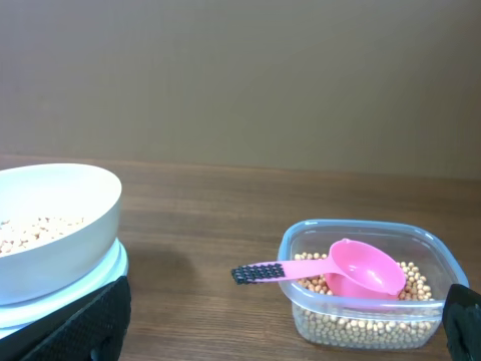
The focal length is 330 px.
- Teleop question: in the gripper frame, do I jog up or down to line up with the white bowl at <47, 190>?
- Down.
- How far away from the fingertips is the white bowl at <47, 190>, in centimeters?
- 37.6 cm.
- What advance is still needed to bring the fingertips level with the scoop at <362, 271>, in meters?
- 0.184 m.
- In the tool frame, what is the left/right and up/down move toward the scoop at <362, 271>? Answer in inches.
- 2.8 in to the right; 5.7 in down.
